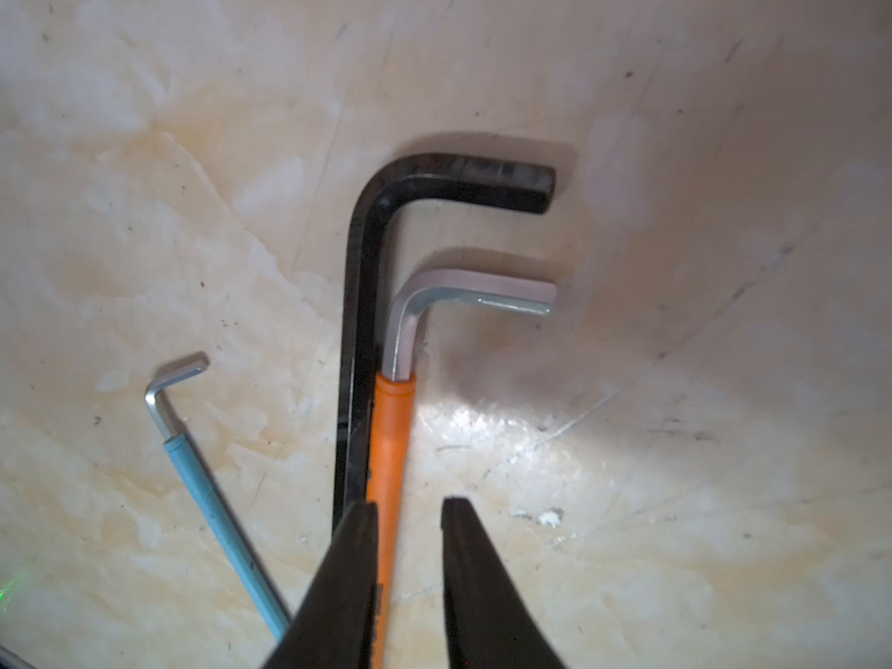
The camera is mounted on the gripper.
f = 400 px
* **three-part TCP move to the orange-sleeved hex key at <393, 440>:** Left: 0.1 inches, up: 0.1 inches, forward: 1.1 inches
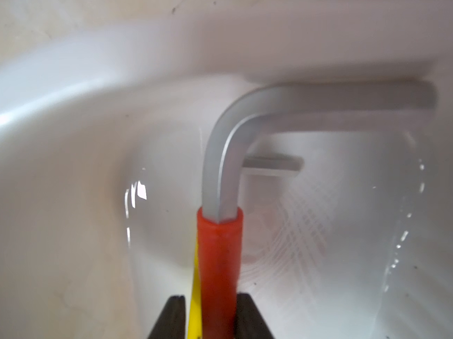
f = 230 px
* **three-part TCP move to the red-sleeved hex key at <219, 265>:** Right: 0.2 inches, up: 1.3 inches, back: 0.3 inches
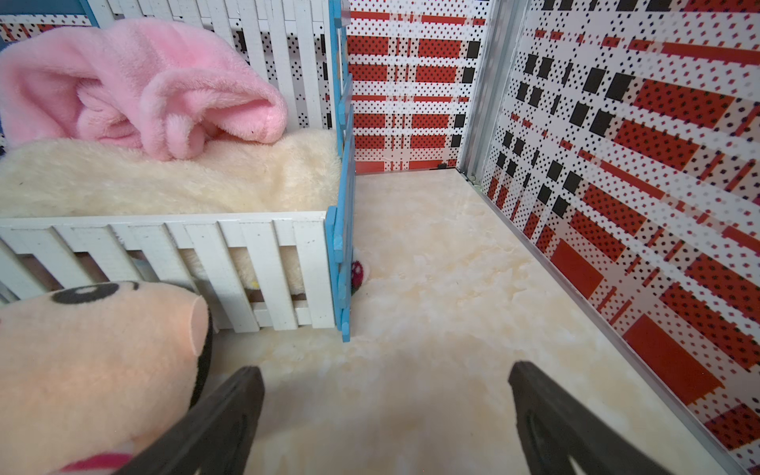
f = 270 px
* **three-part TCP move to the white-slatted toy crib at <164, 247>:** Left: 5.3 inches, up: 0.3 inches, forward: 3.2 inches
